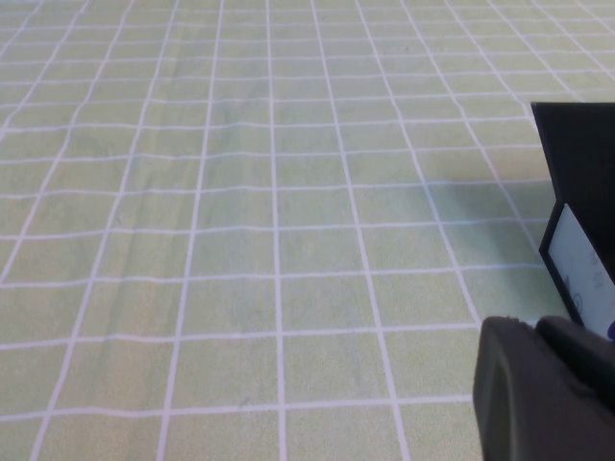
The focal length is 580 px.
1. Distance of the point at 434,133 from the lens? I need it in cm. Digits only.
43.1
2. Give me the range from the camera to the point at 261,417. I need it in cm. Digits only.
24.9
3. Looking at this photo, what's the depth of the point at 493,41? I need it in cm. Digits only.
56.3
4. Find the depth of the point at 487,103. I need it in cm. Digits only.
46.8
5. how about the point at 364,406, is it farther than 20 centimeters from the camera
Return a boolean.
True
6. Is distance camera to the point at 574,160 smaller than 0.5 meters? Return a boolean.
True
